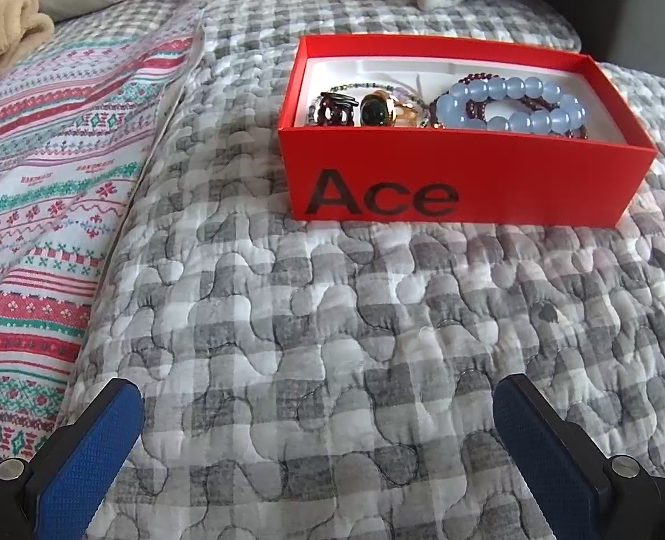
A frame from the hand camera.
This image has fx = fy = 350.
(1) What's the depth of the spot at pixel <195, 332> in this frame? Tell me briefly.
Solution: 17.0 cm.
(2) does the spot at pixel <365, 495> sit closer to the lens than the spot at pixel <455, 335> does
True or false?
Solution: true
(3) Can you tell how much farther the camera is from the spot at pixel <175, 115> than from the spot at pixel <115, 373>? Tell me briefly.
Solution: 12.8 cm more distance.
